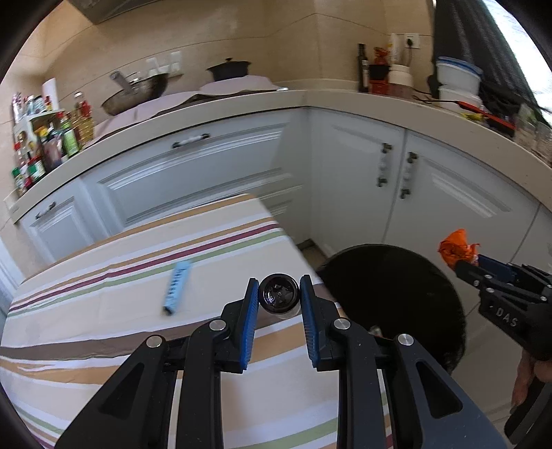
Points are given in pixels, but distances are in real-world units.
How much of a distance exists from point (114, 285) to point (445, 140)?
2.023ft

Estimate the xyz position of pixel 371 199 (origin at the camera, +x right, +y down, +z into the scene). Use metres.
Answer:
(0.272, -0.094, 0.575)

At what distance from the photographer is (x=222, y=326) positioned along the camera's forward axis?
0.247ft

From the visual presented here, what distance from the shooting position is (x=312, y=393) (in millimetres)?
137

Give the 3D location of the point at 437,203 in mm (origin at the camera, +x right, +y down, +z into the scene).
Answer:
(354, -63, 371)

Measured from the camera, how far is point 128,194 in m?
0.552

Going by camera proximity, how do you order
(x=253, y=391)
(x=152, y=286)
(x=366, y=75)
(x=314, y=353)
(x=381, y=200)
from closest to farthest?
(x=314, y=353) → (x=253, y=391) → (x=152, y=286) → (x=381, y=200) → (x=366, y=75)

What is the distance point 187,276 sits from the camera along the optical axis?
0.251 metres

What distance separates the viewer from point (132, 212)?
0.590 meters

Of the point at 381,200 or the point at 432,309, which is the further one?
the point at 381,200

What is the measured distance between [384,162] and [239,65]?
0.713 metres

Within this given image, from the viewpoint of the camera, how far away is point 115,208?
54.9cm

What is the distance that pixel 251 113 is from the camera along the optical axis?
0.593m

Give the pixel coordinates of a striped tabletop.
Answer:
(104, 311)

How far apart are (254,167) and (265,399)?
68.9 centimetres

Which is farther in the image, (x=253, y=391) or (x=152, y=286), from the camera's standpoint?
(x=152, y=286)

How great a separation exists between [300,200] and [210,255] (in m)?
0.664

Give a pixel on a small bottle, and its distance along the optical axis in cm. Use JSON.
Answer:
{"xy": [278, 299], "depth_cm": 11.5}

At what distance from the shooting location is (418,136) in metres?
0.353

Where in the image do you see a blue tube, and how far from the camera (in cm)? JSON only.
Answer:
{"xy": [176, 286], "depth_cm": 22.3}
